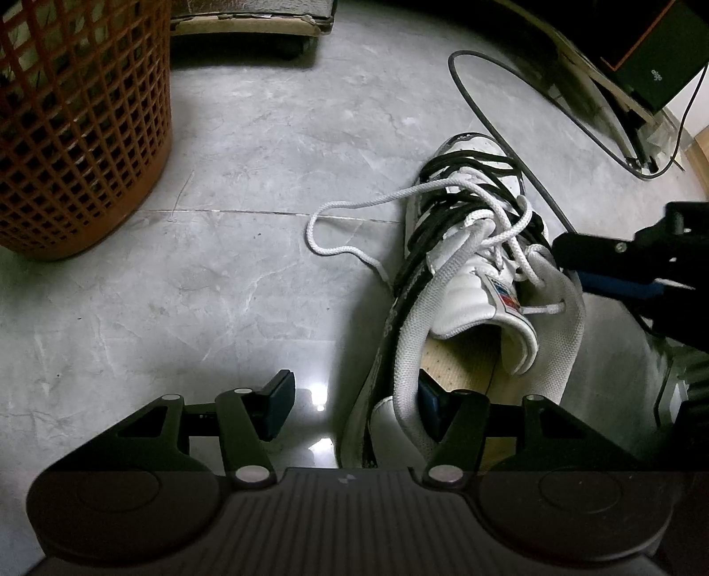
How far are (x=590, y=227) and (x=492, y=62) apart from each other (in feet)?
1.110

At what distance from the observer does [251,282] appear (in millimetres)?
219

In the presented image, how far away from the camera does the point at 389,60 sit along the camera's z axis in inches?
13.50

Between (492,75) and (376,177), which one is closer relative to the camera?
(376,177)

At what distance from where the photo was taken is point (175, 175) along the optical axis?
231 millimetres

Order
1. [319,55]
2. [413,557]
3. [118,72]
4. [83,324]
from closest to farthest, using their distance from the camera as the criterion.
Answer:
[413,557], [118,72], [83,324], [319,55]

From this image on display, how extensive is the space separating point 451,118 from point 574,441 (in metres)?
0.359

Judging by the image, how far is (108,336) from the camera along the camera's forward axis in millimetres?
183

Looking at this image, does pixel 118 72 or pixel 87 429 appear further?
pixel 87 429

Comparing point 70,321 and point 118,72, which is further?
point 70,321

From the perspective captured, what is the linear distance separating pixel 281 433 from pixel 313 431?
0.020 meters

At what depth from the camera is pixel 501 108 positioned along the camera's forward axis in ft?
1.190

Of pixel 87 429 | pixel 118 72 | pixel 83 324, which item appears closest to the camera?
pixel 118 72

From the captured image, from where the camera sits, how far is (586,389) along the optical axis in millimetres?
253

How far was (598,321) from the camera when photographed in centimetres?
28.2

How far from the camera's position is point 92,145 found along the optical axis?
12.7 cm

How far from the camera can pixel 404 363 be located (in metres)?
0.121

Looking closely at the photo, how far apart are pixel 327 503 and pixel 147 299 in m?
0.203

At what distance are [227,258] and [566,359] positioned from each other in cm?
21.4

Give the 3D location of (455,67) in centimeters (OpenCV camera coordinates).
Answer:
(15.4, -33.5, 37.6)

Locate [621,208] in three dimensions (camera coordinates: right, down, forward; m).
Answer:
(0.425, -0.139, 0.372)

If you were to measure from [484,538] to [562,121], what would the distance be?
0.597 meters

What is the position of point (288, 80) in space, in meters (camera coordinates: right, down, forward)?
(-0.065, -0.231, 0.292)
